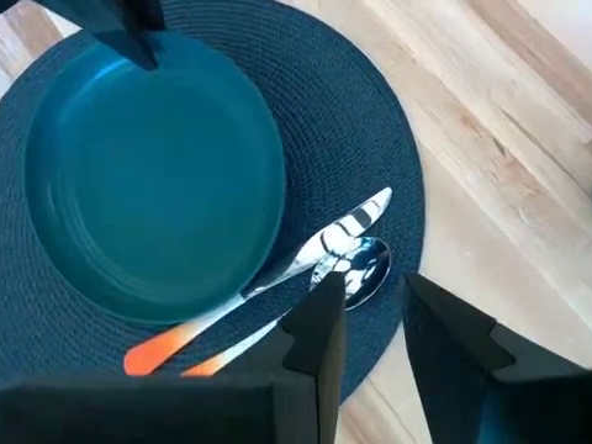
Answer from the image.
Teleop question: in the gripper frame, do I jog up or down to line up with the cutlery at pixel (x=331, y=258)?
down
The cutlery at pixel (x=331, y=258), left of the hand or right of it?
left
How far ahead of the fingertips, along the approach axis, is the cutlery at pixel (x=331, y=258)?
around 15.4 cm
